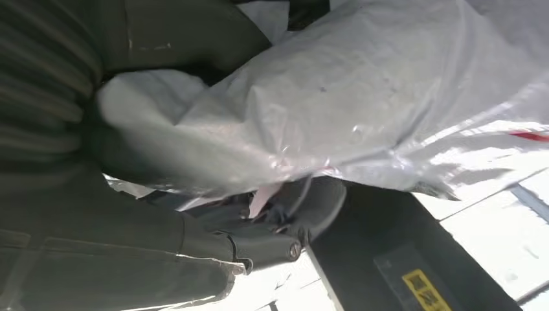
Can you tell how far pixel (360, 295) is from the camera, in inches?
10.4 in
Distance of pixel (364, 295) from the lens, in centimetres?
26.2 cm
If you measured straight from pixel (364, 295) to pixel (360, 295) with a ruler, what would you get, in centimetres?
0.3 cm
